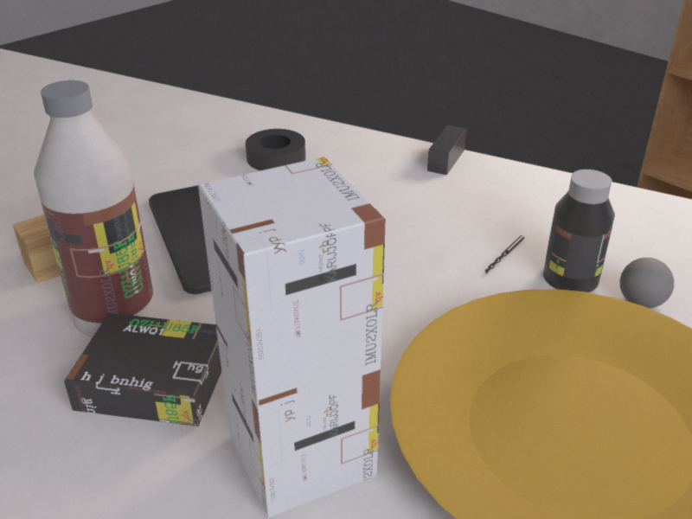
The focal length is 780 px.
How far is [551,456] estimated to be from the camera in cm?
48.5

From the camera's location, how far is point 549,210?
2.392 feet

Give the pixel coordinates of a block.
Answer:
(446, 150)

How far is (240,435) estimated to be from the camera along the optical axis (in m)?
0.466

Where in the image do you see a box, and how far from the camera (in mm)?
[147,369], 513 mm

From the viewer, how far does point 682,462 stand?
0.481 m

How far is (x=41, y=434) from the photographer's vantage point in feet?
1.656

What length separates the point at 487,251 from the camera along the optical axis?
675 millimetres

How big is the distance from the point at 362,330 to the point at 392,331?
18.8 cm

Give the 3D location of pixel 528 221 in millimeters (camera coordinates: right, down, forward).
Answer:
(168, -35, 713)

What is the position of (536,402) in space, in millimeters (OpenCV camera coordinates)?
(128, 96, 522)

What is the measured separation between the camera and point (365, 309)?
15.56 inches

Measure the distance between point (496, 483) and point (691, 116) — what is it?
6.303ft

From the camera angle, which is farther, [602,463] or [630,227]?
[630,227]

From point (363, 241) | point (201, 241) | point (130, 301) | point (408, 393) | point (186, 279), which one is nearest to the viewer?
point (363, 241)

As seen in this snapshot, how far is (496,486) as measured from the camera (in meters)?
0.464

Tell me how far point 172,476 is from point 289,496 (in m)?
0.079

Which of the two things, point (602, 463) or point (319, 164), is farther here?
point (602, 463)

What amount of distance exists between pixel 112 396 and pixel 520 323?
0.292 metres

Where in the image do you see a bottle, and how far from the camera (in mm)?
(91, 212), 519 mm
